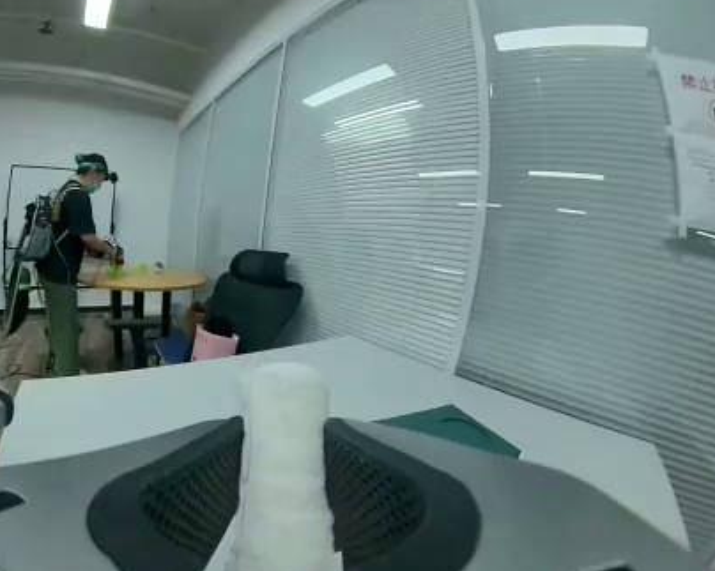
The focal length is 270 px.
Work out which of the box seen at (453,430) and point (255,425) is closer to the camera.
I'd say point (255,425).
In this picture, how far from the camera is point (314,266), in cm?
Depth: 120.4 cm.
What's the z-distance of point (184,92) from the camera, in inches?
The depth is 97.8 in.
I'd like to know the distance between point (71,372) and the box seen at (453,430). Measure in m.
approx 2.135 m
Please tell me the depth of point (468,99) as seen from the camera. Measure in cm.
It's roughly 78.4 cm from the lens.
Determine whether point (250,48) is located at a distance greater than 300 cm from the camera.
No.
